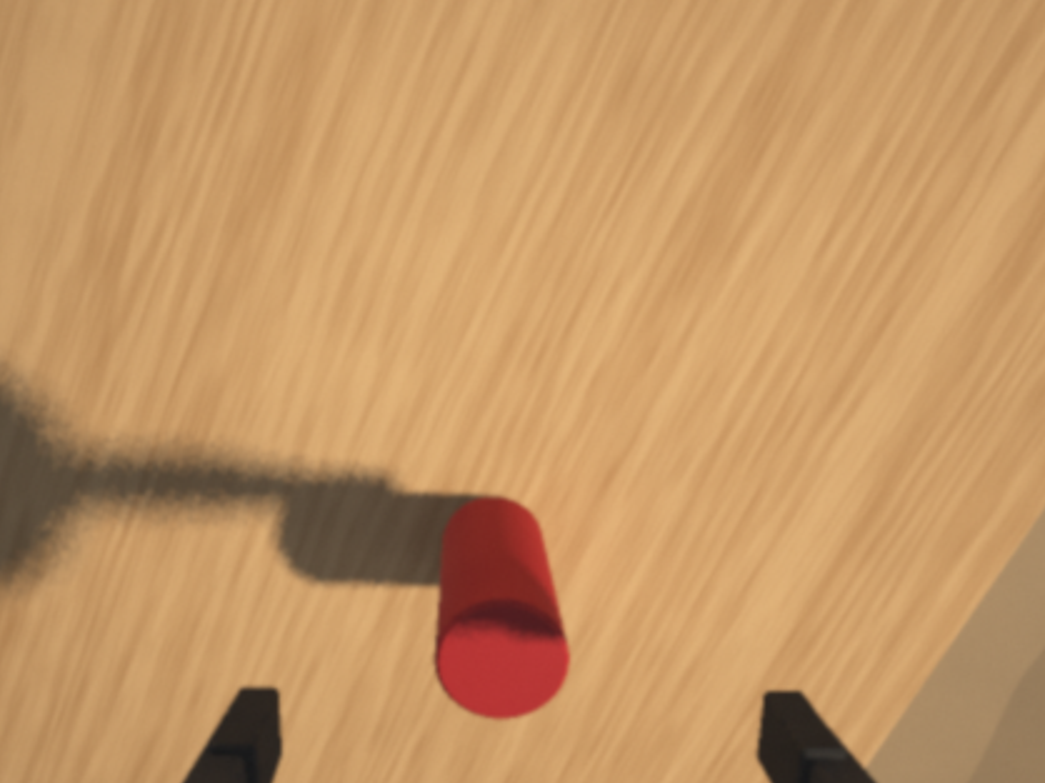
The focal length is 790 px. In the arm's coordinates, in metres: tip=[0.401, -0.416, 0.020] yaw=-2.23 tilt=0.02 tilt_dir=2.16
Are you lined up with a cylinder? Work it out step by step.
Cylinder: at (498, 614)
Where the gripper would land: (509, 614)
Gap right in the image ≈ -0.002 m
Gap up in the image ≈ 0.001 m
Image right, in the arm's axes = (cos(yaw), sin(yaw)) = (cos(-2.23), sin(-2.23)) = (-0.612, -0.790)
Image up, in the arm's axes = (-sin(yaw), cos(yaw)) = (0.790, -0.612)
Move = gap right × image right + gap up × image up = -0.002 × (-0.612, -0.790) + 0.001 × (0.790, -0.612) = (0.002, 0.001) m
New position = tip + move = (0.401, -0.416) + (0.002, 0.001) = (0.403, -0.415) m
Distance to move = √(0.002² + 0.001²) = 0.002 m
Lined up (within 0.02 m)? 0.002 < 0.02, so yes
